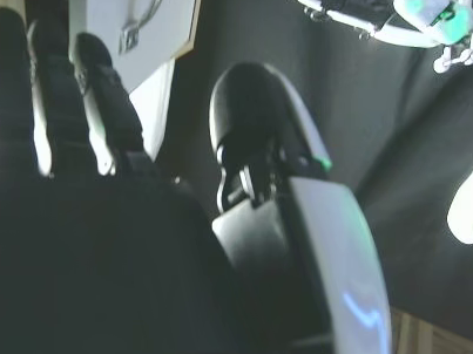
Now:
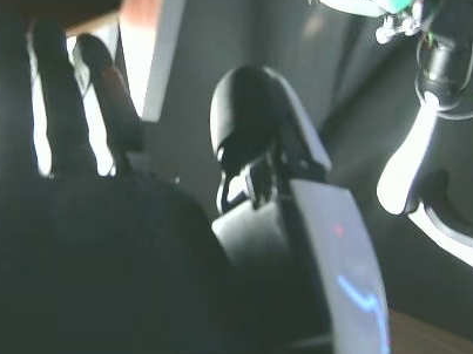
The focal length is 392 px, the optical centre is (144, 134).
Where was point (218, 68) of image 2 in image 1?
hidden
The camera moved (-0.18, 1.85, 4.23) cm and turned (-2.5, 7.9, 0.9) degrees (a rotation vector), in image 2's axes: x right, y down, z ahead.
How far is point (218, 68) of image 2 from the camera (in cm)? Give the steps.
In image 1: hidden, so can't triangulate
Estimated depth ≈ 116.1 cm
